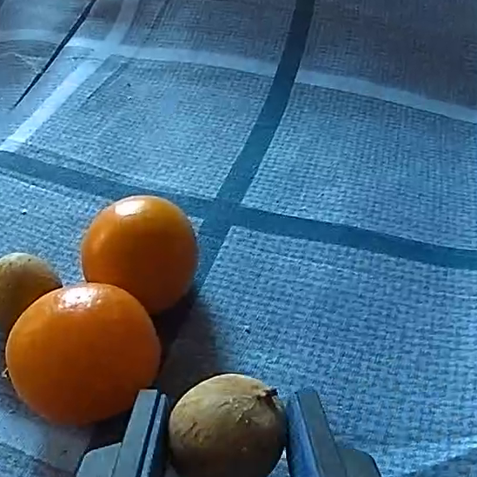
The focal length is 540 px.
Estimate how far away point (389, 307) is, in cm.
16.2
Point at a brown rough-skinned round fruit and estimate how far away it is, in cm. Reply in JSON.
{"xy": [228, 423], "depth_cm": 10.8}
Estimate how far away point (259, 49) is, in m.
0.265
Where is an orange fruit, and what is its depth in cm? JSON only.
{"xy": [83, 349], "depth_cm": 12.2}
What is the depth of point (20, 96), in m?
0.263
